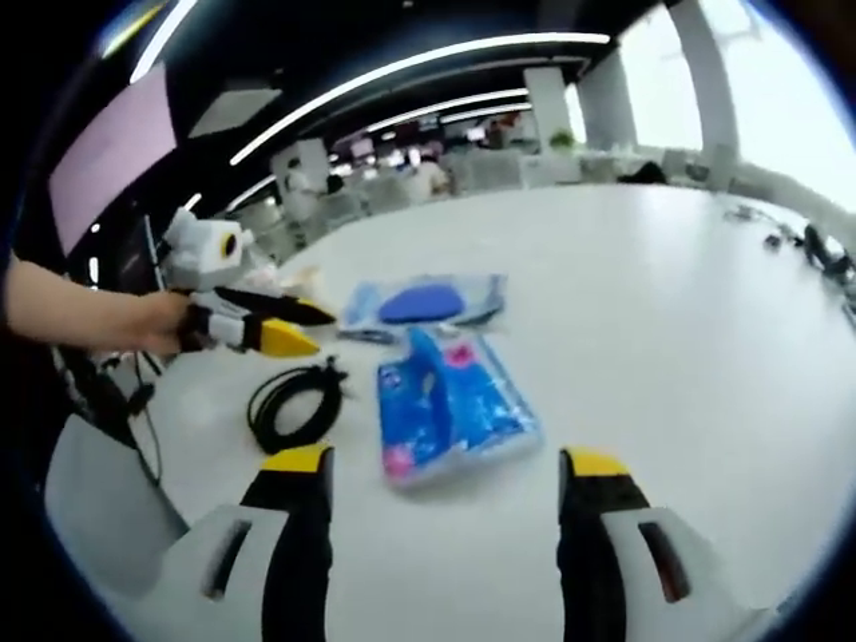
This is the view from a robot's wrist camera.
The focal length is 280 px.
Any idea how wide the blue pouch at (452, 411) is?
10.7 centimeters
